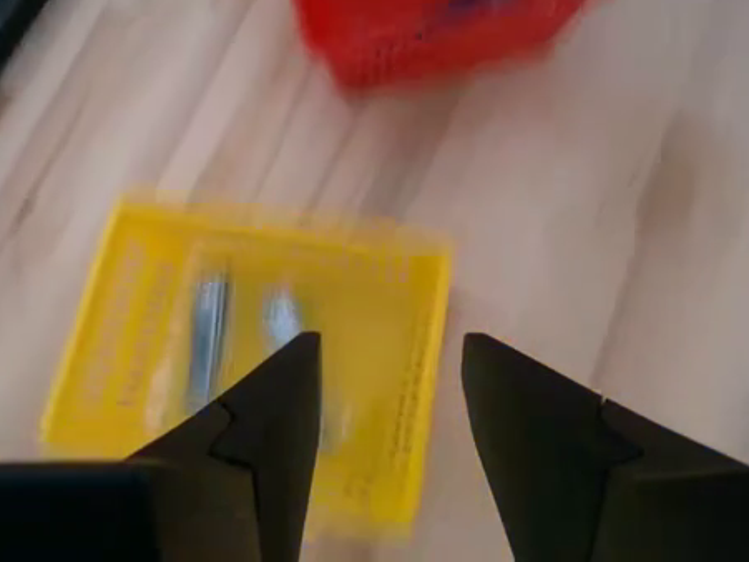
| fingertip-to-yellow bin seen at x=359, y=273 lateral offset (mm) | left: 5 |
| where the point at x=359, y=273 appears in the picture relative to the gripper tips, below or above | above |
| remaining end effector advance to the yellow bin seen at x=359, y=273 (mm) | 142 |
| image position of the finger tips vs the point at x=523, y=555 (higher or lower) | higher |
